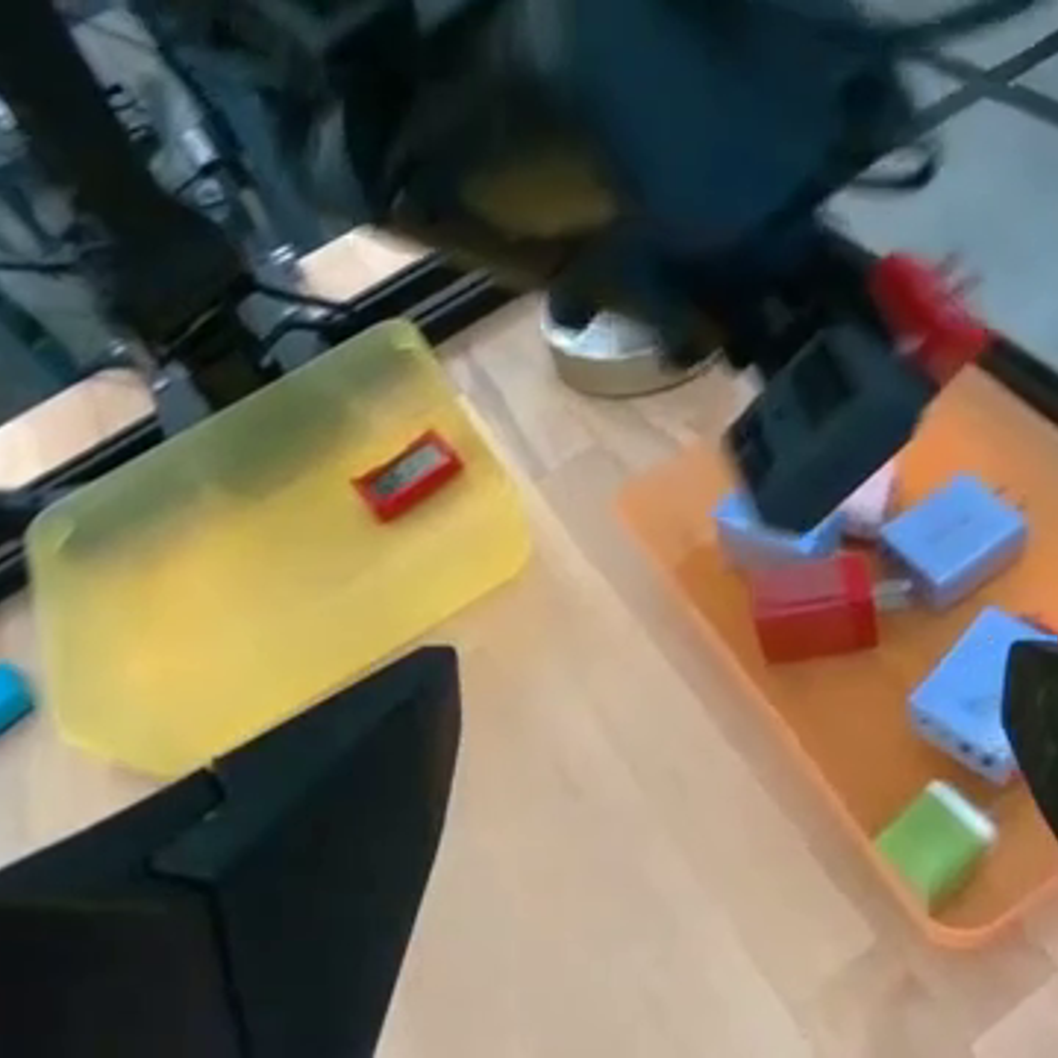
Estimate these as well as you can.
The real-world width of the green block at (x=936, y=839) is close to 42 millimeters.
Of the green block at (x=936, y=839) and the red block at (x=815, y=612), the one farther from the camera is the red block.
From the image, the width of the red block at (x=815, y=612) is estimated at 55 millimeters.
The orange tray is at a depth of 419 millimeters.
